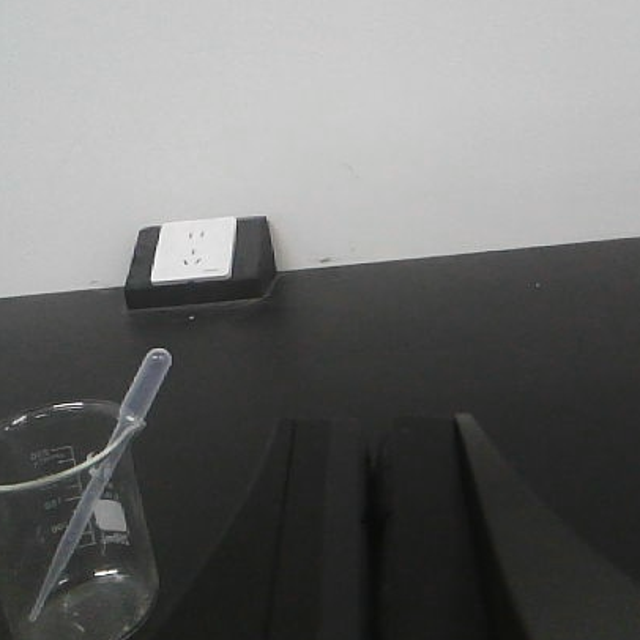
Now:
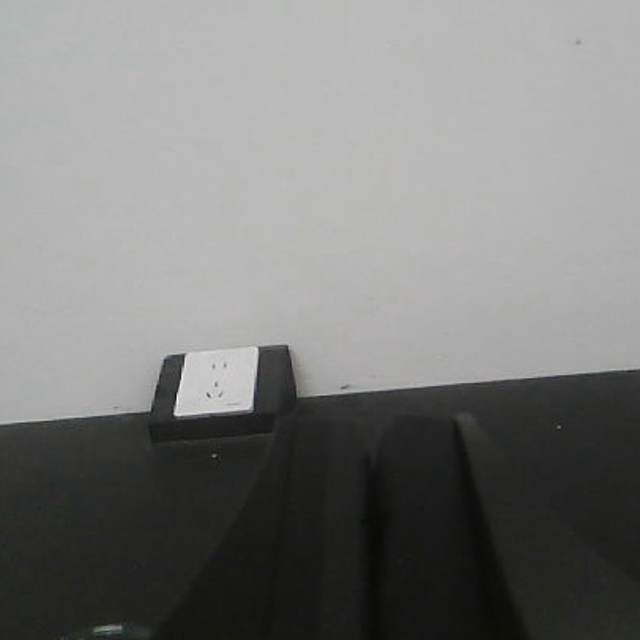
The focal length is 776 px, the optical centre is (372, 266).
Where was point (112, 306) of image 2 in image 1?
[86, 176]
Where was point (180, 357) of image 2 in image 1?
[156, 228]
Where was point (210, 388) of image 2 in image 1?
[187, 256]
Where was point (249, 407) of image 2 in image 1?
[227, 273]
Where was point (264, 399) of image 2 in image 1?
[241, 267]
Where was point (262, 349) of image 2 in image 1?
[240, 220]
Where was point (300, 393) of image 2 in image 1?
[279, 266]
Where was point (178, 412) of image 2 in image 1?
[155, 277]
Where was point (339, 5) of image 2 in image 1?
out of view
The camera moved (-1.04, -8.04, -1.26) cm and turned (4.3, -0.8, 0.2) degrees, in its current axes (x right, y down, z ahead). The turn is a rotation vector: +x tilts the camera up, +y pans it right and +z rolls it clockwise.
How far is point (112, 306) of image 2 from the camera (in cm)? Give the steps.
Same point in image 1: (86, 176)
Lens distortion: small
Corrected for the turn = (86, 176) rotated by (-4.3, 0.8, -0.2) degrees = (100, 236)
Shift in y = 236 - 306 = -70 px
Pixels from centre = 236 - 266 = -30 px
Depth = (focal length * move down - pixels from centre * move ahead) / shift = (776 * (-8.04) - (-30) * (-1.26)) / (-70) = (-6239.04 - 37.8) / (-70) = -6276.84 / (-70) = 89.7 cm
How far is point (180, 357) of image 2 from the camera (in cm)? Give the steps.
Same point in image 1: (156, 228)
Lens distortion: small
Corrected for the turn = (156, 228) rotated by (-4.3, 0.8, -0.2) degrees = (168, 287)
Shift in y = 287 - 357 = -70 px
Pixels from centre = 287 - 266 = 21 px
Depth = (focal length * move down - pixels from centre * move ahead) / shift = (776 * (-8.04) - 21 * (-1.26)) / (-70) = (-6239.04 - (-26.46)) / (-70) = -6212.58 / (-70) = 88.8 cm
